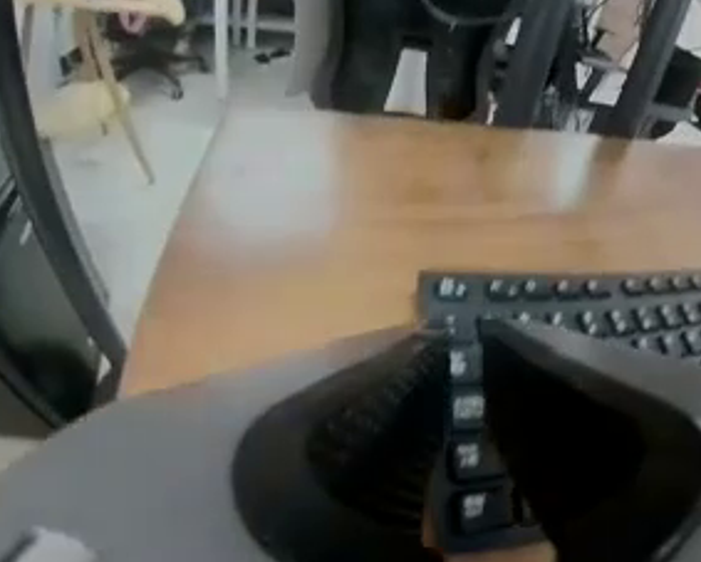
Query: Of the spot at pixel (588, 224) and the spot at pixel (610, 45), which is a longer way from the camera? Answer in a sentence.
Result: The farther one is the spot at pixel (610, 45).
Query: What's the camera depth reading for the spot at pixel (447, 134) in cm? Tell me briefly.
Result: About 36.7 cm.
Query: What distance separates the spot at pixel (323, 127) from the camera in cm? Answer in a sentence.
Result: The depth is 35.7 cm.
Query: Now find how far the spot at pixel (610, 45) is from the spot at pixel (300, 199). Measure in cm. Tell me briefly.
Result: Around 335.6 cm, point to point.
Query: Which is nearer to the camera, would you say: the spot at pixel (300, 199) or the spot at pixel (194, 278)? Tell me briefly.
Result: the spot at pixel (194, 278)
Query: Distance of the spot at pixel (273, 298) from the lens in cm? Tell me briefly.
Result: 23.5 cm or so.
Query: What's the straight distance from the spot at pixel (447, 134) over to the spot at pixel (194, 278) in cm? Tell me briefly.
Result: ~27.7 cm
